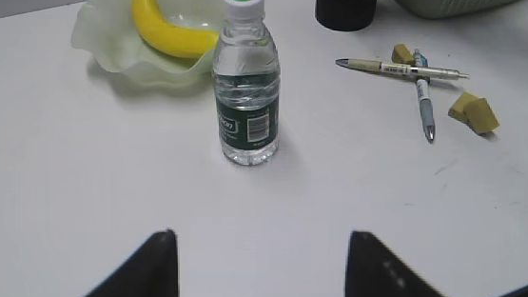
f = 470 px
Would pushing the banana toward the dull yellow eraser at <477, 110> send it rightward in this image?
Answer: Yes.
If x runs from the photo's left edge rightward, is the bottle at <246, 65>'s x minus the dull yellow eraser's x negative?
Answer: Yes.
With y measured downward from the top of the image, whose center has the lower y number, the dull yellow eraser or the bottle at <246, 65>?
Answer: The bottle.
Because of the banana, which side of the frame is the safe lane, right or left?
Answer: Right.
